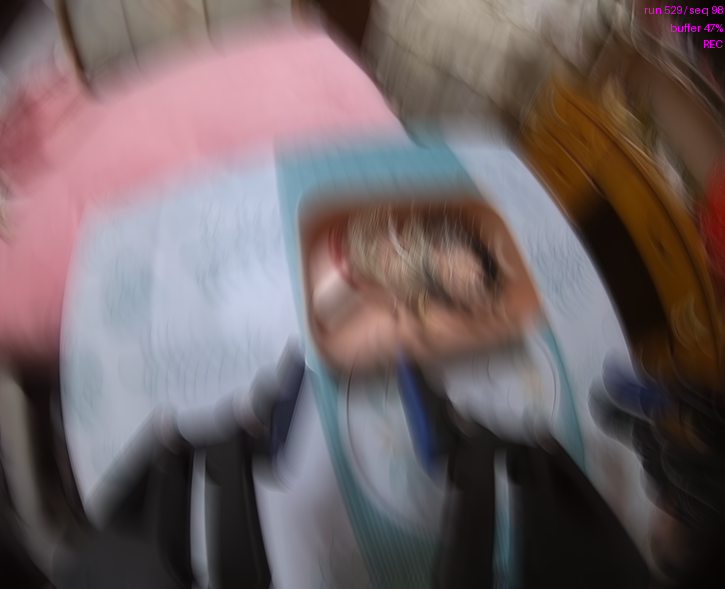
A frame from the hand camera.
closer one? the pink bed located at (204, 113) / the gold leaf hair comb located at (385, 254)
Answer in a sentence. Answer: Between the pink bed located at (204, 113) and the gold leaf hair comb located at (385, 254), the lens is nearest to the gold leaf hair comb.
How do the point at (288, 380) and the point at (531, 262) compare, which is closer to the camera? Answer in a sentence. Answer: Between the point at (288, 380) and the point at (531, 262), the one that comes first in depth is the point at (288, 380).
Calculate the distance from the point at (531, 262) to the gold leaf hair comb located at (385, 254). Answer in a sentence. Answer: The 3D distance between the point at (531, 262) and the gold leaf hair comb located at (385, 254) comes to 168 mm.
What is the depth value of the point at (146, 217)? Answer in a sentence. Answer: The distance between the lens and the point at (146, 217) is 258 mm.
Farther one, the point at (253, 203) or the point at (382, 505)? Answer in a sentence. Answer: Measured from the camera, the farther of the point at (253, 203) and the point at (382, 505) is the point at (253, 203).
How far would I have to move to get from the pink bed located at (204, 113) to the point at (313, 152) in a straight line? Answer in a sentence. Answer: The Euclidean distance from the pink bed located at (204, 113) to the point at (313, 152) measures 544 mm.
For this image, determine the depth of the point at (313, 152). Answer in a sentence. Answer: From the lens, the point at (313, 152) is about 309 mm away.
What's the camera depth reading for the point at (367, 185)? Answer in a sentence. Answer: Along the camera's viewing axis, the point at (367, 185) is 288 mm out.
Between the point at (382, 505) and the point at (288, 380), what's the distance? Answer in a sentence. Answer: From the point at (382, 505) to the point at (288, 380) it is 146 mm.
